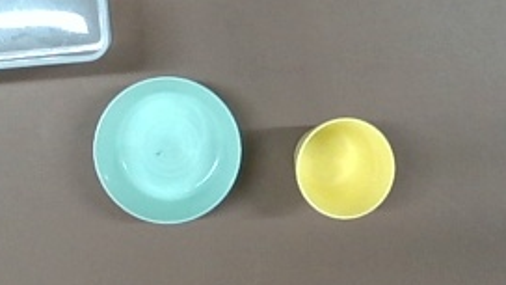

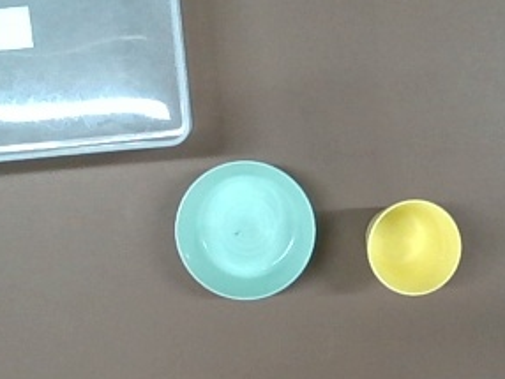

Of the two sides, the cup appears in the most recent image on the right.
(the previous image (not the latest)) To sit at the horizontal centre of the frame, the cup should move left.
